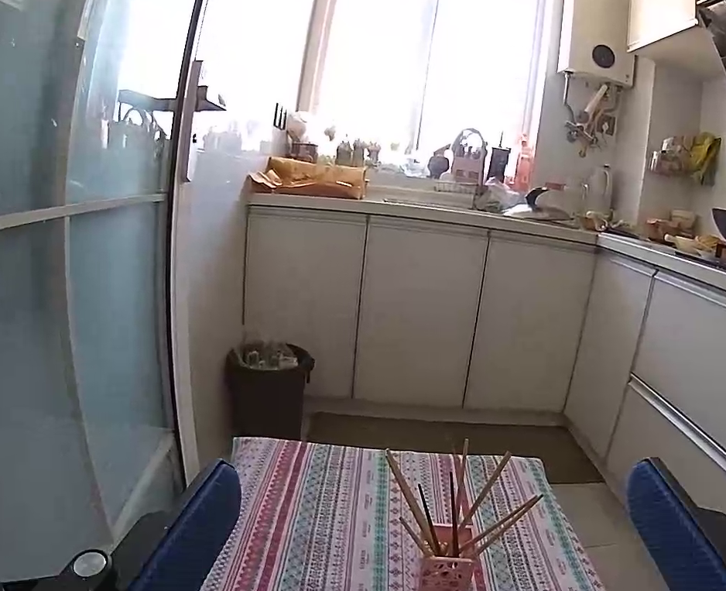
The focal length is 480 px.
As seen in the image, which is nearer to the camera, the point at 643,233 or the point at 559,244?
the point at 559,244

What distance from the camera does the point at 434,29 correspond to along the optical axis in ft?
6.56

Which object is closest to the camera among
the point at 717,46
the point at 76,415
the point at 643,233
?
the point at 76,415

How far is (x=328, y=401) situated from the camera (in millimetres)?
1698

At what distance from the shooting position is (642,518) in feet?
0.29

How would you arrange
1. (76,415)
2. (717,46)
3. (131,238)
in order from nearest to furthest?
(76,415) → (131,238) → (717,46)

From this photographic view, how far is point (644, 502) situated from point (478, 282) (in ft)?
4.98

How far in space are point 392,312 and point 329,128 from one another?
93.1 centimetres

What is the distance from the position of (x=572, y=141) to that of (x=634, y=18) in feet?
2.17

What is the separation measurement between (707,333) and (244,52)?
4.566 ft

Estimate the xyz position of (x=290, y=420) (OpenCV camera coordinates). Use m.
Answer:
(-0.234, 0.386, 1.456)

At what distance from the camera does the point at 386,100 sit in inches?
81.93

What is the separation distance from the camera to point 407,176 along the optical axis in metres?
2.06

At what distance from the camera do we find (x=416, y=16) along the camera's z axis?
6.536 feet

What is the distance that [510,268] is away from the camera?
1551 millimetres

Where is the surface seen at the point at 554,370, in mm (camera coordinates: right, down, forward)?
(699, 272, 1633)

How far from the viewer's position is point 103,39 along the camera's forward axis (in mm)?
368

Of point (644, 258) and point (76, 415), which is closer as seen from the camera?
point (76, 415)

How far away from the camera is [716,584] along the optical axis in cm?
5.5

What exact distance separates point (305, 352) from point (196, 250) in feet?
1.87

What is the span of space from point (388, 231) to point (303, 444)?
813mm

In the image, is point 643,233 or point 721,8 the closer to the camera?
point 721,8

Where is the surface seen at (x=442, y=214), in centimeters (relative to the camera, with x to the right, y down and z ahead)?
(25.1, -26.2, 151.2)
